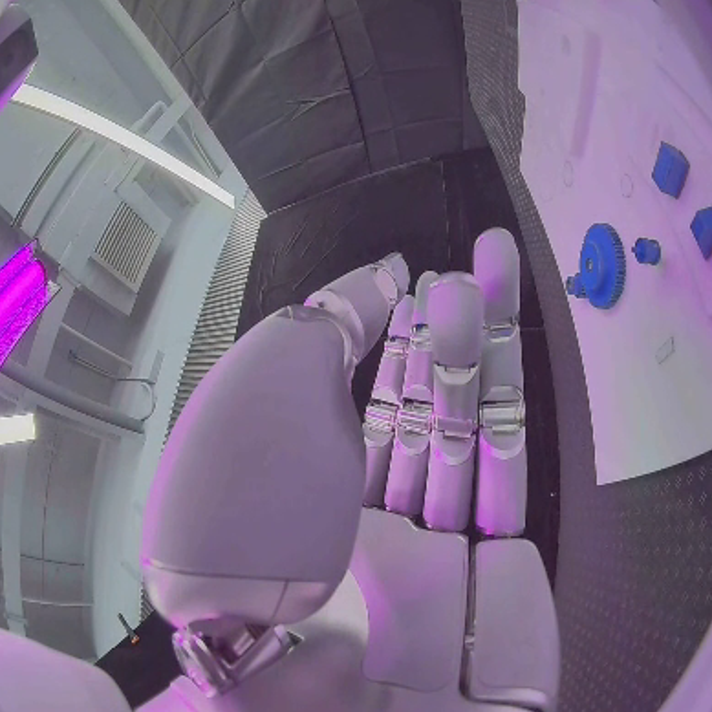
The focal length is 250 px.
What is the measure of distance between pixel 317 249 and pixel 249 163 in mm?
655

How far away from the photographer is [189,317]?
54.74 inches

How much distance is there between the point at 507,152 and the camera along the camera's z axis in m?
0.358

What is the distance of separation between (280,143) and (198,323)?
2.950 ft

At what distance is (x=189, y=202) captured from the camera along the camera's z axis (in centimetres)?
208.0

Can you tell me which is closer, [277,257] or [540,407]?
[540,407]

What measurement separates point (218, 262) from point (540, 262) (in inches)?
60.02

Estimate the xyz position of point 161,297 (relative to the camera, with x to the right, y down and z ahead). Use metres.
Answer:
(-1.487, -0.375, 1.530)

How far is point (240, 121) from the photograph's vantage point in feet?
3.333

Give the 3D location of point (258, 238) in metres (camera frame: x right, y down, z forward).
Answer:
(-0.531, -0.526, 1.252)

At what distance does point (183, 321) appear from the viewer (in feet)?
4.577

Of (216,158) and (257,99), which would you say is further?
(216,158)

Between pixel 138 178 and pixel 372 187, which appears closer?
pixel 372 187

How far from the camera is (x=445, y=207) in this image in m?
0.924

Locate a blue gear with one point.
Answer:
[601,262]

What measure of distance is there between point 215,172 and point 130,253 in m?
1.396

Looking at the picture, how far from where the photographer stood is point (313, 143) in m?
1.098

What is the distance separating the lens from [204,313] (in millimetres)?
1195
